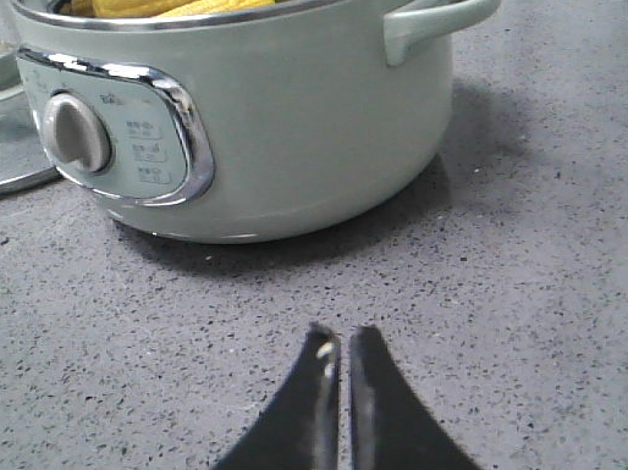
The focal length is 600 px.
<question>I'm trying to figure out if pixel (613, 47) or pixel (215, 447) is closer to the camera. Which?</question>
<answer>Pixel (215, 447).</answer>
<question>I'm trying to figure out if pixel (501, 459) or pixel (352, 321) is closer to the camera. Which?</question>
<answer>Pixel (501, 459).</answer>
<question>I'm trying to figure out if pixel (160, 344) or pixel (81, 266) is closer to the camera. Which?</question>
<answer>Pixel (160, 344).</answer>
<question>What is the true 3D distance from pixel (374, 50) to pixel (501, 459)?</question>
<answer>17.8 centimetres.</answer>
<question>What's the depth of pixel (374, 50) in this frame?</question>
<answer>26.9 centimetres.</answer>
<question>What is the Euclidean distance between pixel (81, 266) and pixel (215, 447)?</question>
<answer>15.0 centimetres.</answer>
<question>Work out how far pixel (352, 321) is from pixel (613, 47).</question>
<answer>37.2 centimetres.</answer>
